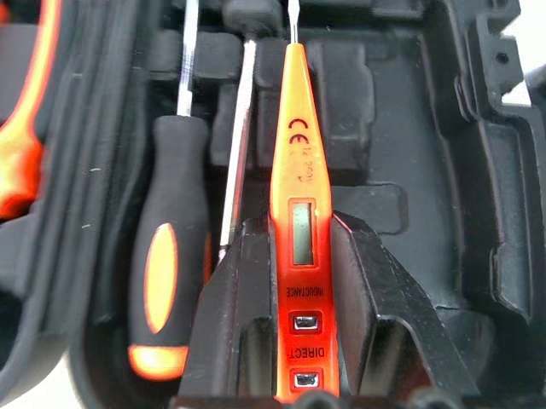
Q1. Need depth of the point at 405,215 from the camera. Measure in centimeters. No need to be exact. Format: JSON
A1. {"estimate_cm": 12}

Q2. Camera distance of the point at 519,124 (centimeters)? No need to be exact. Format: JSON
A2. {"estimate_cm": 11}

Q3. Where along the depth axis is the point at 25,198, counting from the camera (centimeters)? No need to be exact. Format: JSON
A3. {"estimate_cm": 11}

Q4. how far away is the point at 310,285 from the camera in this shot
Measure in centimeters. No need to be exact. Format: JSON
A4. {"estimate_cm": 9}

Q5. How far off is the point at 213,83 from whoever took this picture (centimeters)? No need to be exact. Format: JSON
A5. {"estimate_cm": 12}

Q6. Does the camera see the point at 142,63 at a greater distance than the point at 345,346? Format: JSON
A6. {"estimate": true}

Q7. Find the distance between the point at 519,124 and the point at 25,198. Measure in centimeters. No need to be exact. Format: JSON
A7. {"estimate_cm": 16}

